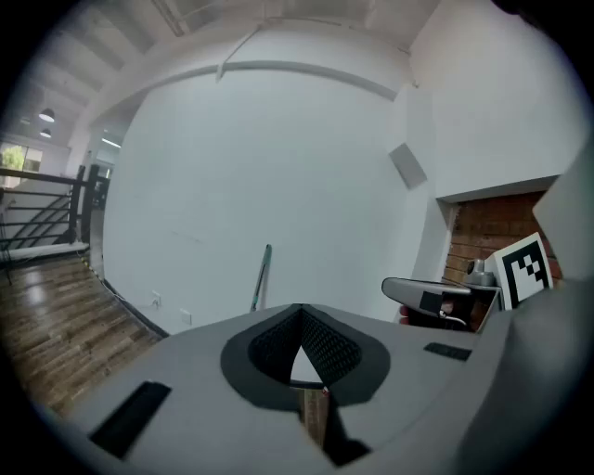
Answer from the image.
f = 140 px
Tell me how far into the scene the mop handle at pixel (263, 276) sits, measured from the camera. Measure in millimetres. 662 mm
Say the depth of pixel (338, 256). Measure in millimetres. 654 mm
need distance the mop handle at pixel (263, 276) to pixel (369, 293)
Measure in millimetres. 564 mm
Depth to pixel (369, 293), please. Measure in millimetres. 670 mm
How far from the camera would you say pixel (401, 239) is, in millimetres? 648 mm
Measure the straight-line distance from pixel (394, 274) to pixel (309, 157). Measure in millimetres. 755 mm
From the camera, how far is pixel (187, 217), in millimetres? 643 mm
